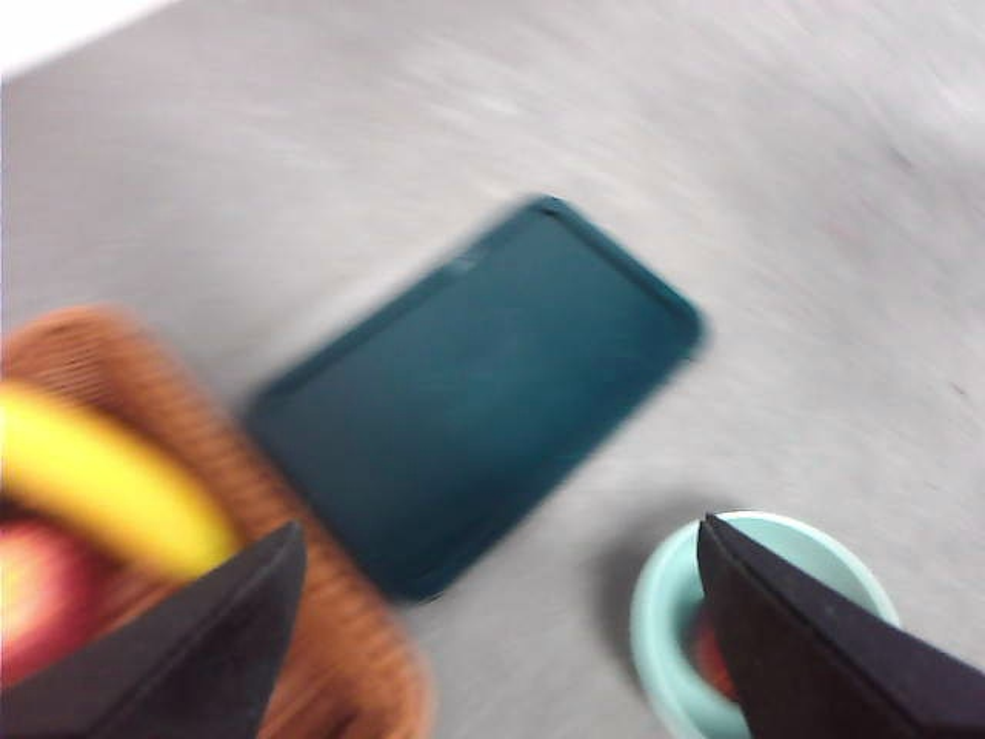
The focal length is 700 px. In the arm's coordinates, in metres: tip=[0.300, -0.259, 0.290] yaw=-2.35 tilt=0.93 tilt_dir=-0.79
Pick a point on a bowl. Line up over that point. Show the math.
Bowl: pixel (696, 712)
Going straight down, the gripper lands at: (507, 719)
Offset right in the picture: about 0.095 m
Offset up in the picture: about 0.004 m
Picture right, in the arm's axes = (cos(yaw), sin(yaw)) = (cos(-2.35), sin(-2.35)) = (-0.703, -0.711)
Picture up, in the arm's axes = (-sin(yaw), cos(yaw)) = (0.711, -0.703)
Move = offset right * picture right + offset up * picture up = 0.095 * (-0.703, -0.711) + 0.004 * (0.711, -0.703) = (-0.064, -0.070) m
New position = tip + move = (0.300, -0.259) + (-0.064, -0.070) = (0.236, -0.329) m
Length of the move = sqrt((-0.064)^2 + (-0.070)^2) = 0.095 m
Lined up already (within 0.02 m)? 0.095 >= 0.02, so no
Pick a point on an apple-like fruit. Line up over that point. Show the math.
Apple-like fruit: pixel (53, 576)
Going straight down, the gripper lands at: (507, 719)
Offset right in the picture: about -0.198 m
Offset up in the picture: about 0.050 m
Picture right, in the arm's axes = (cos(yaw), sin(yaw)) = (cos(-2.35), sin(-2.35)) = (-0.703, -0.711)
Picture up, in the arm's axes = (-sin(yaw), cos(yaw)) = (0.711, -0.703)
Move = offset right * picture right + offset up * picture up = -0.198 * (-0.703, -0.711) + 0.050 * (0.711, -0.703) = (0.175, 0.106) m
New position = tip + move = (0.300, -0.259) + (0.175, 0.106) = (0.475, -0.153) m
Length of the move = sqrt(0.175^2 + 0.106^2) = 0.205 m
Lined up already (within 0.02 m)? 0.205 >= 0.02, so no
